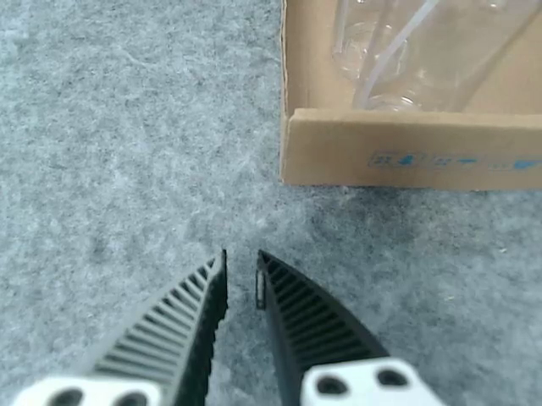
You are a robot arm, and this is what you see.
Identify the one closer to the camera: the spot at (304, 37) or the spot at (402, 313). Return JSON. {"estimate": "spot at (402, 313)"}
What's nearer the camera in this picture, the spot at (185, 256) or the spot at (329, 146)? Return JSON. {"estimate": "spot at (329, 146)"}
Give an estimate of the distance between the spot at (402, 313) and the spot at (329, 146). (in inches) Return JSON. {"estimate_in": 2.9}
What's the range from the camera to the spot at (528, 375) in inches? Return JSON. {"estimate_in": 5.7}
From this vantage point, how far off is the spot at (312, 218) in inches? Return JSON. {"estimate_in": 6.6}
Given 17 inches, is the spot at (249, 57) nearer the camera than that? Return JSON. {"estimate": true}
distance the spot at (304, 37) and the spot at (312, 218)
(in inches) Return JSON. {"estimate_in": 3.9}
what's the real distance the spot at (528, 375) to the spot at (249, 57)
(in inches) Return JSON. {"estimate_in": 7.3}
